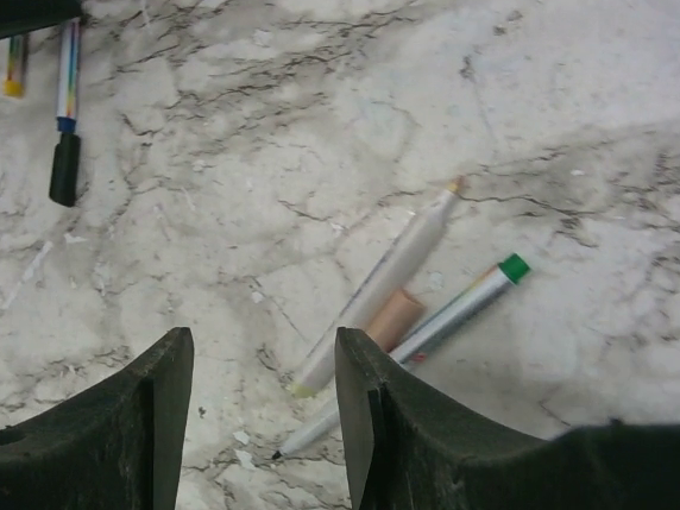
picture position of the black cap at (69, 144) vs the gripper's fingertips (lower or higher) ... higher
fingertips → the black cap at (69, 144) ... 21 cm
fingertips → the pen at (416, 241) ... 9 cm
